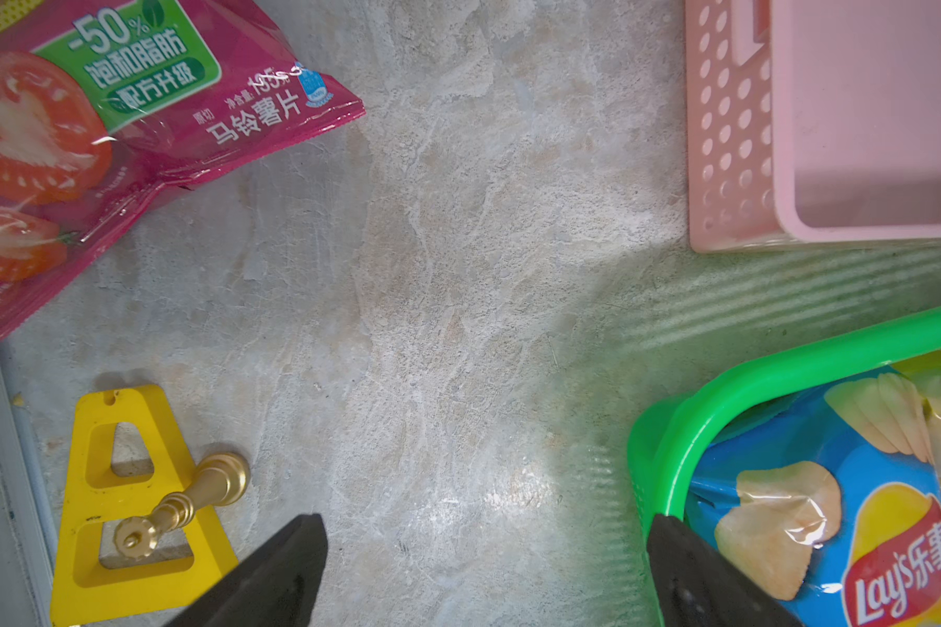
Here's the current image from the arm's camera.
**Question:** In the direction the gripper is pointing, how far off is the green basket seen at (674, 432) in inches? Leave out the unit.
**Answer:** 2.0

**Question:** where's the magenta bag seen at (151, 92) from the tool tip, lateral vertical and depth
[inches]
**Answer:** 5.8 left, 4.1 up, 4.7 forward

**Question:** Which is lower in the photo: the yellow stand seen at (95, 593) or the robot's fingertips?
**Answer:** the yellow stand seen at (95, 593)

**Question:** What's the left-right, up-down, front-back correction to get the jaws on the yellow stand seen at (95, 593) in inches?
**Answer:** 8.9 left, 5.1 down, 2.0 forward

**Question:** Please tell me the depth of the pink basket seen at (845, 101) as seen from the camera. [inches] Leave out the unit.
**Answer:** 9.6

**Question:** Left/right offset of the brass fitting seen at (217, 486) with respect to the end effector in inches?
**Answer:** 6.1 left

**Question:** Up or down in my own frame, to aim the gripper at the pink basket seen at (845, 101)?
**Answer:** up

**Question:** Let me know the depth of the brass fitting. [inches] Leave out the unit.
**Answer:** 7.8

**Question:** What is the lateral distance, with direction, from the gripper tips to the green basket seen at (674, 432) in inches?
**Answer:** 3.1 right

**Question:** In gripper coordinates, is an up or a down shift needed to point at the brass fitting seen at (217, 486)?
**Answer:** down

